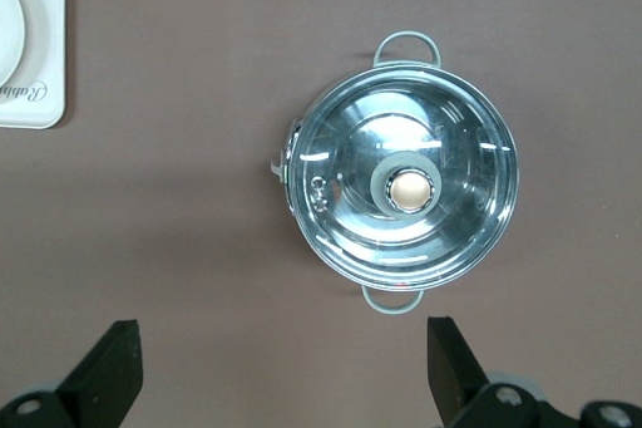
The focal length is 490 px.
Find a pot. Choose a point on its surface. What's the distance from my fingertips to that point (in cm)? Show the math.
Where the fingertips would meet: at (284, 327), depth ≈ 16.4 cm
Pot: at (395, 170), depth ≈ 47.0 cm
Ahead = object depth - fingertip depth = 47.0 - 16.4 = 30.6 cm
Right of the fingertips ≈ 8.7 cm
Down from the fingertips ≈ -4.0 cm
Straight-line distance = √(ahead² + right² + down²) = √(30.6² + 8.7² + (-4.0)²) = 32.1 cm
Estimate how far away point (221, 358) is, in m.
0.674
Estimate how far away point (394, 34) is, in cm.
59.5
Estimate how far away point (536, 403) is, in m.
0.103
